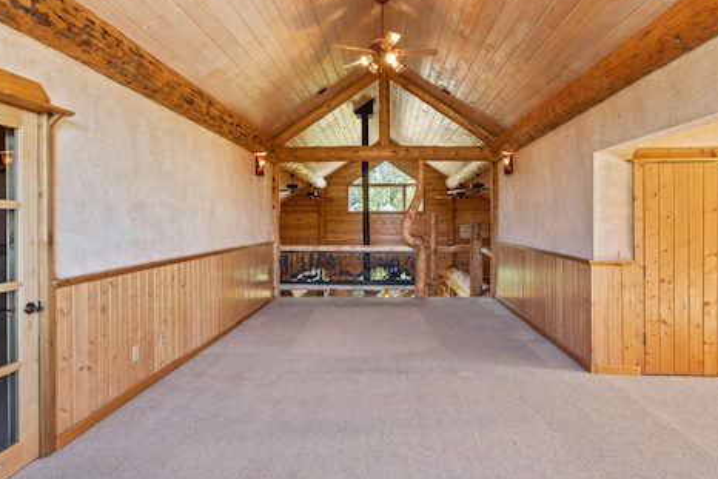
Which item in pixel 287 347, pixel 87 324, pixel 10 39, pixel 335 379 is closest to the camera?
pixel 10 39

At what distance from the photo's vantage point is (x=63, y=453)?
2477mm

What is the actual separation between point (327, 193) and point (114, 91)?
31.8 feet

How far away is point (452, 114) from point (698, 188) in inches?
151

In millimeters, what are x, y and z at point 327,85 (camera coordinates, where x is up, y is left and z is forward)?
(2254, 444, 6130)

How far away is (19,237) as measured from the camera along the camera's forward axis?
2329 millimetres

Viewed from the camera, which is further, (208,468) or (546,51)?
(546,51)

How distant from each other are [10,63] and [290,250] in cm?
583

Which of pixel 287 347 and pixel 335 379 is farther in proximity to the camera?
pixel 287 347

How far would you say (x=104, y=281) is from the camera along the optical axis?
2.88 m

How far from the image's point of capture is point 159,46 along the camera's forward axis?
130 inches

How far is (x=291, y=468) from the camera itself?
2281 millimetres

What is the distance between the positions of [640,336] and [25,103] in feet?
15.3

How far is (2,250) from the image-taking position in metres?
2.29

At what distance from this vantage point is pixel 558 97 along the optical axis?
13.8 feet

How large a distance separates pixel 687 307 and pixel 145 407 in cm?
438

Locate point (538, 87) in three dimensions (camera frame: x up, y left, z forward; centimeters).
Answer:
(161, -190, 437)

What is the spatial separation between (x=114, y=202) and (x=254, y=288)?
3385 millimetres

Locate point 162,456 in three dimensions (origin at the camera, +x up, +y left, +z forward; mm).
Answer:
(-1216, 1096, 2434)

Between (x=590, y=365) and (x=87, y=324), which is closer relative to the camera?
(x=87, y=324)

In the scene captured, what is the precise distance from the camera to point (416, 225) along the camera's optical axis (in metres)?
12.5

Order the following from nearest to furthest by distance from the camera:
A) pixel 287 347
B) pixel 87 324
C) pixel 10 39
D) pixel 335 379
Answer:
pixel 10 39, pixel 87 324, pixel 335 379, pixel 287 347

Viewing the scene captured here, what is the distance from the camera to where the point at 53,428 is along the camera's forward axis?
249cm
